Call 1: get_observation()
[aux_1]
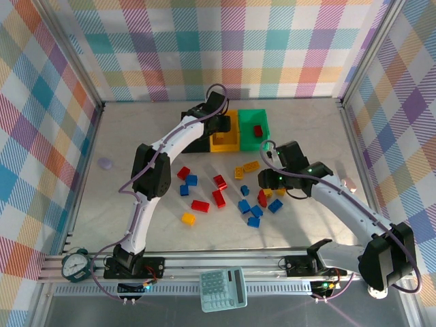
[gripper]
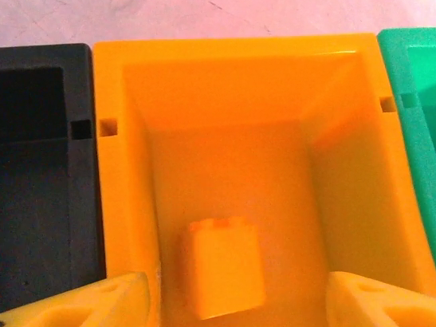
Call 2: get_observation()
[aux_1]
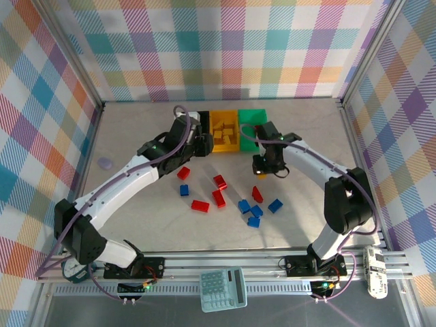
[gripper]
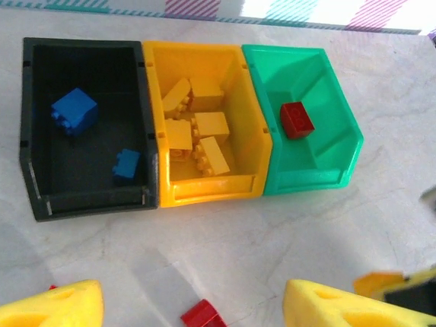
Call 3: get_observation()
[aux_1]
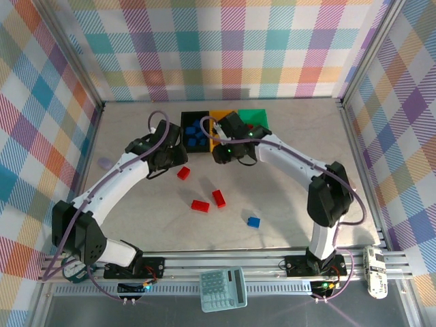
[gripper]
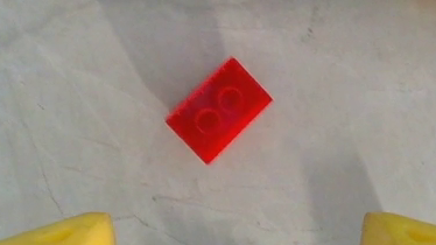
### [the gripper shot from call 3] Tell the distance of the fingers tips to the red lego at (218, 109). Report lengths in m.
0.142m.

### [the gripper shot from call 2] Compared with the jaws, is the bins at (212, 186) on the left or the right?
Right.

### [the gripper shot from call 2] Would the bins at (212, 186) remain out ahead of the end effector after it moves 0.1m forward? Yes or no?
Yes.

